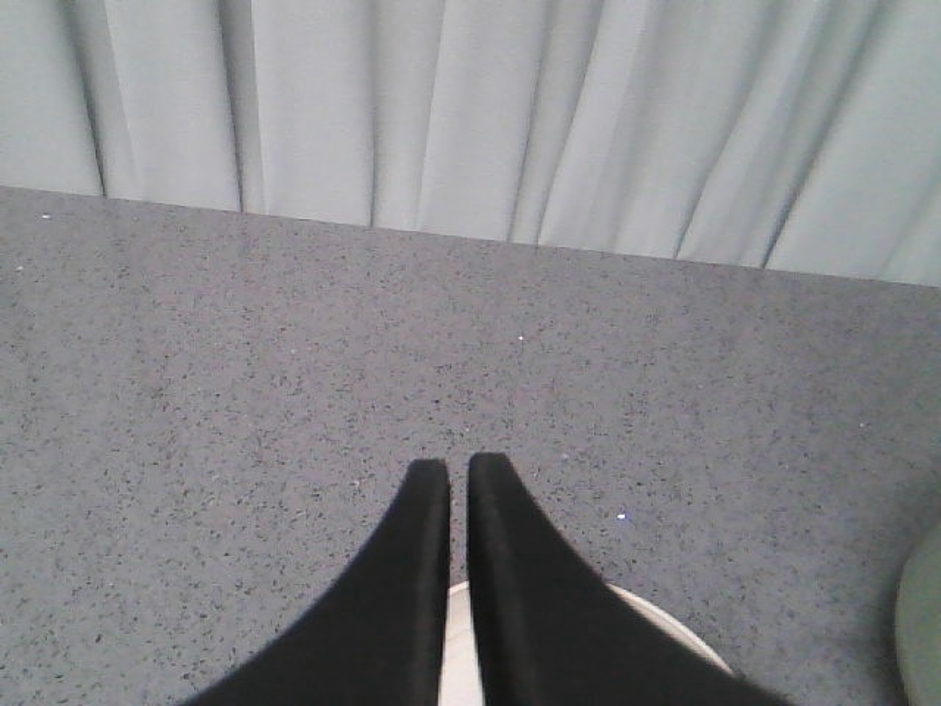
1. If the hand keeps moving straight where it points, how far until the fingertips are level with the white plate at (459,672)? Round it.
Close to 6 inches.
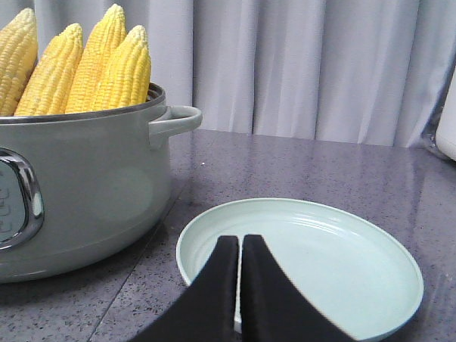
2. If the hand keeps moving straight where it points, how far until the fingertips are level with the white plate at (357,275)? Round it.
Close to 6 inches.
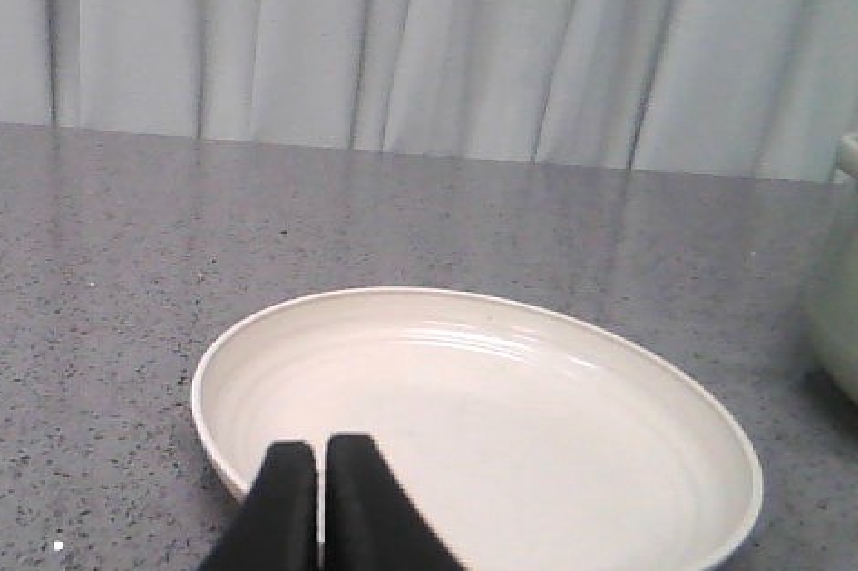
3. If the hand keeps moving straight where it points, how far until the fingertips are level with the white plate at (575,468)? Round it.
Close to 7 inches.
